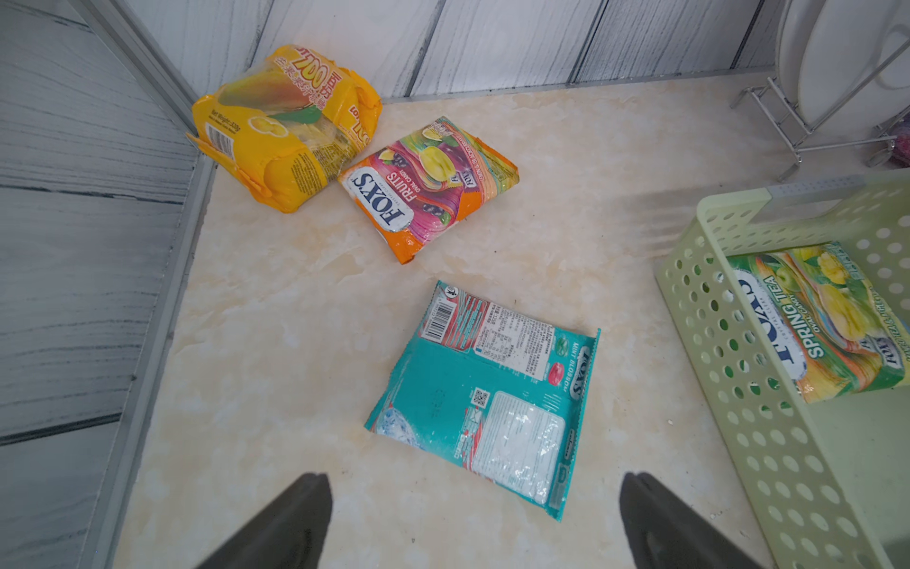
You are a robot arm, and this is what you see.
<question>Where does the pale green basket at (820, 457) sit, left or right, with respect to the gripper?</question>
<answer>right</answer>
<question>Give the two-axis move, ignoring depth, that centers the gripper on the puffy yellow bag at (286, 123). No need to be exact.</question>
<answer>182 mm to the left, 93 mm up</answer>
<question>How far forward must the end effector still travel before its fingertips draw level with the pale green basket at (820, 457)? No need to be exact.</question>
<answer>roughly 59 mm</answer>
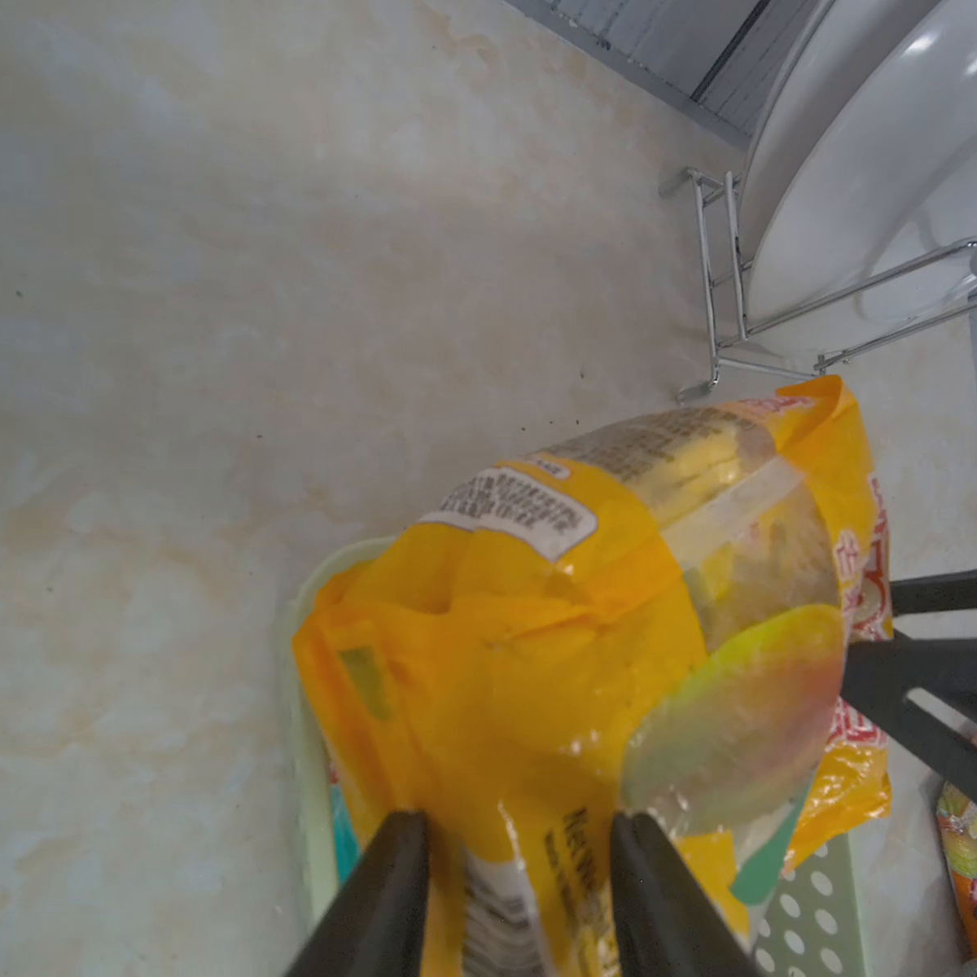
<question>Where does the yellow bag at (579, 656) sit, left or right, with respect to the gripper?</question>
<answer>right</answer>
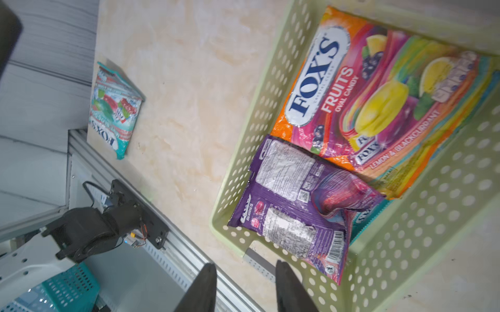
<question>Where does the basket at (419, 228) sit, left or right, with respect to the gripper?</question>
<answer>right</answer>
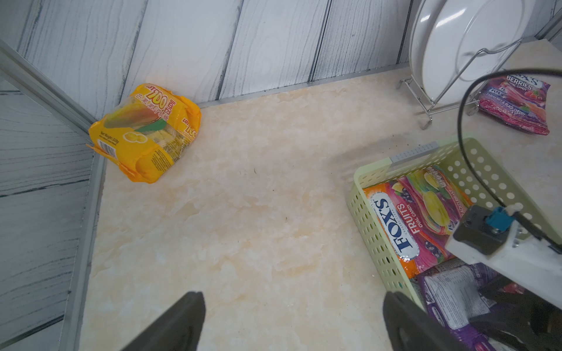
<question>Where does the basket at (442, 152) sit, left or right, with respect to the gripper?</question>
<answer>right</answer>
